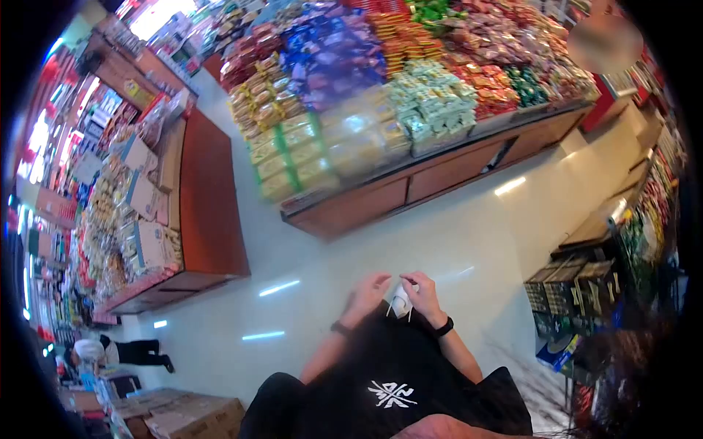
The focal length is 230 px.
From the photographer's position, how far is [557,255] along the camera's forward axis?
112.7 cm

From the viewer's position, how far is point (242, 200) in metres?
1.95

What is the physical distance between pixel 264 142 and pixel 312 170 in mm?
208

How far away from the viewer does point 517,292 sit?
121.2 centimetres

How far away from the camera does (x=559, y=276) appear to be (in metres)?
0.85

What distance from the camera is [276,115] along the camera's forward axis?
743mm

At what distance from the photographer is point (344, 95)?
718 mm

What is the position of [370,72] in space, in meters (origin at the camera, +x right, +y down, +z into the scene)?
(0.072, -0.557, 0.717)

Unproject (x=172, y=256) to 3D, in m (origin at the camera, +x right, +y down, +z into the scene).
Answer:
(-1.010, 0.208, 0.957)

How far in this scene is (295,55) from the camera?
2.048 ft

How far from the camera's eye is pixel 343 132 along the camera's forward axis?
0.73 metres

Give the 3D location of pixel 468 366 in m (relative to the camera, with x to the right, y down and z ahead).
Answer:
(0.273, 0.341, 0.389)

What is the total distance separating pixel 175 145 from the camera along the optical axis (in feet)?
3.85
